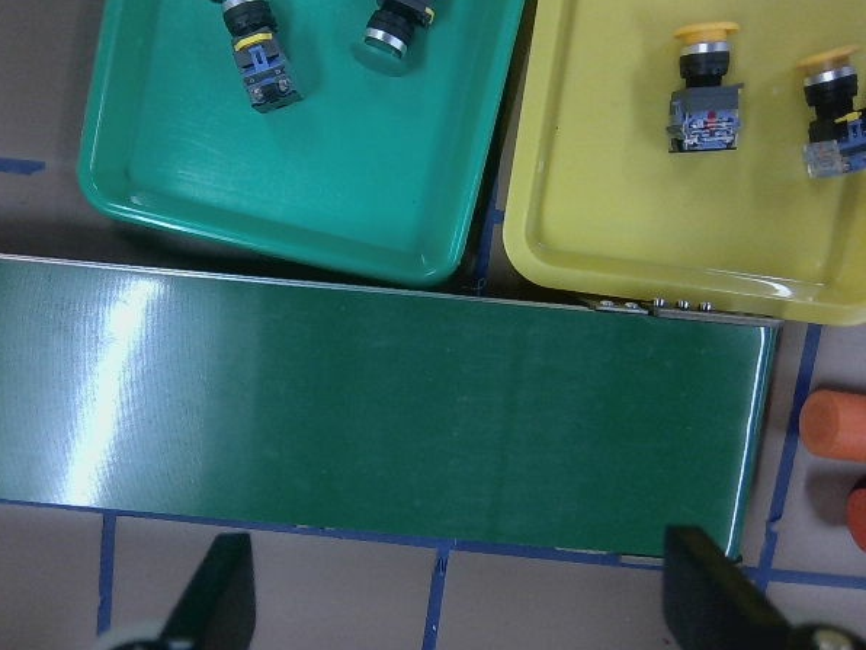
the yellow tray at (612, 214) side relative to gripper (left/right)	right
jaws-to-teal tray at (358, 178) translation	4.4cm to the left / 10.7cm up / 30.7cm forward
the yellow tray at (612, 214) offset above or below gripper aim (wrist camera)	8.3cm up
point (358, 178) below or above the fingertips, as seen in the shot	above
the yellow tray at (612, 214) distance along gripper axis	30.8cm
